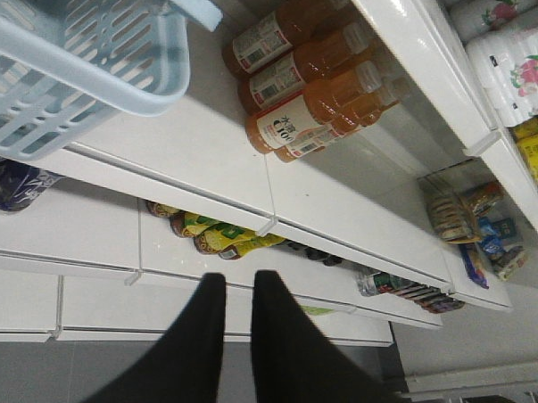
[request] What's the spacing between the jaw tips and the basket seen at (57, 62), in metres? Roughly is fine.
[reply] 0.18 metres.
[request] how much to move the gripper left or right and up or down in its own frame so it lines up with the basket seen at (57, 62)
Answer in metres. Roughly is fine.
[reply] Left: 0.09 metres, up: 0.05 metres.
